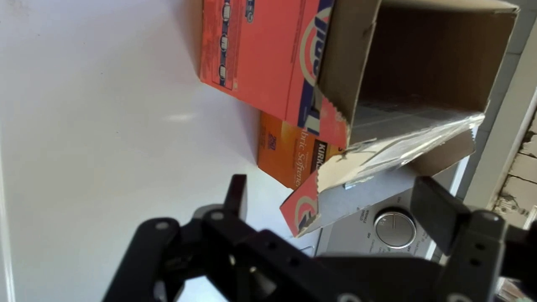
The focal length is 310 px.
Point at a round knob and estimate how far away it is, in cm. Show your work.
Location: (395, 230)
Edge pixels: (379, 212), (411, 243)
Apparent span = sqrt((411 - 379)^2 + (243 - 212)^2) = 45 px
Real span: about 7.3 cm
Distance from the camera = focal length * real span / apparent span = 310 * 7.3 / 45 = 50.3 cm
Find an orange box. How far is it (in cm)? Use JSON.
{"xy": [258, 63], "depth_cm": 26.3}
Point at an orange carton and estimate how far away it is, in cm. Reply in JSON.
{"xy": [280, 151], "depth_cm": 39.0}
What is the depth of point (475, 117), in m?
0.30
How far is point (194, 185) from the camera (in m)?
0.40
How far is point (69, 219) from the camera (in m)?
0.32
